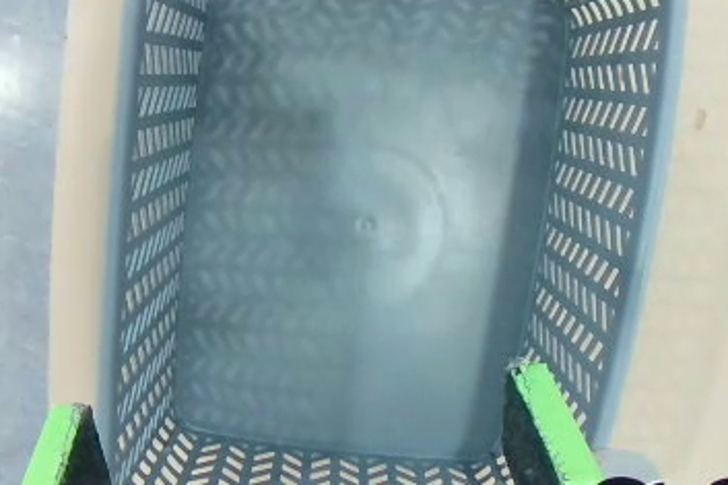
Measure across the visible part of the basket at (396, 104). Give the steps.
True size ≈ 22.0 cm
Edge pixels: (113, 214), (642, 273)
Size in pixels = √((642 - 113)² + (273 - 214)²) = 532 px
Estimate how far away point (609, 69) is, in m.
0.335
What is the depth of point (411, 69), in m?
0.398
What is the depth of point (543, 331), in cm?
38.8
